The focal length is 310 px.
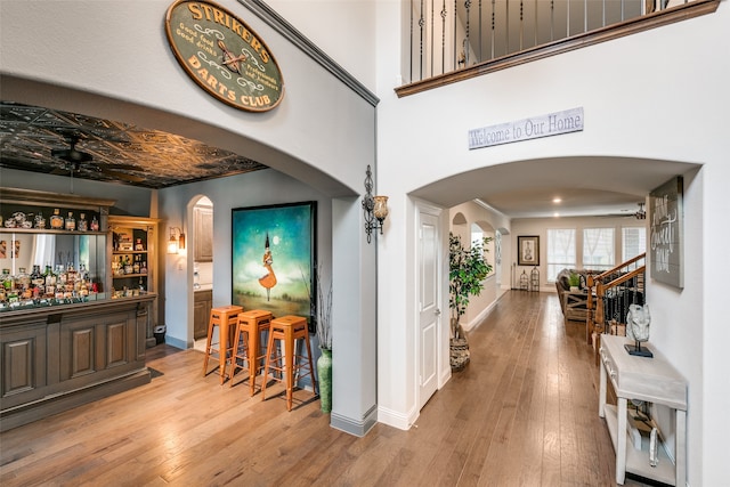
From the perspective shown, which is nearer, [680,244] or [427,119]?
[680,244]

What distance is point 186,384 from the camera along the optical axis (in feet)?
11.9

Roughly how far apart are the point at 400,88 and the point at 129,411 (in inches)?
158

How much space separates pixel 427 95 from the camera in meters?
2.65

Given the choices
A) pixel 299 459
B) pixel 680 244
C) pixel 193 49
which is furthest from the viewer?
pixel 299 459

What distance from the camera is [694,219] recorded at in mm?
1857

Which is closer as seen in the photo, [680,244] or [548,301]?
[680,244]

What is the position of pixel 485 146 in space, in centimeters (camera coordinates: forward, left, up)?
(237, -91, 74)

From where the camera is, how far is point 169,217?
5.23m

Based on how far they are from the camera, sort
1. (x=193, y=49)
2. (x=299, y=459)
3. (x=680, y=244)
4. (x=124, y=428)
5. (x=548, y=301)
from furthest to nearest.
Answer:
(x=548, y=301) → (x=124, y=428) → (x=299, y=459) → (x=680, y=244) → (x=193, y=49)

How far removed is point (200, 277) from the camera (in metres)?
5.96

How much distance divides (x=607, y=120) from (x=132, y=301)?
188 inches

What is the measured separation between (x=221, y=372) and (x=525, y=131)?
12.8 feet

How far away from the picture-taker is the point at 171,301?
17.0 ft

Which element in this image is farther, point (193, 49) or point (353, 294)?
point (353, 294)

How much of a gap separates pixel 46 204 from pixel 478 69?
497 cm

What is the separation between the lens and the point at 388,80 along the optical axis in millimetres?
2896

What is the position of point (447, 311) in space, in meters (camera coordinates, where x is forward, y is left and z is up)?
(3.85, -1.02, -0.84)

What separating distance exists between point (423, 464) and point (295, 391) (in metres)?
1.71

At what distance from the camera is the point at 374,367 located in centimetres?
287

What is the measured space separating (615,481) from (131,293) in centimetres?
518

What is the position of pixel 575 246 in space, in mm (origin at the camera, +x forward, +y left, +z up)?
(10492, -7057, -115)

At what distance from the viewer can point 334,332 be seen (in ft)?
9.27
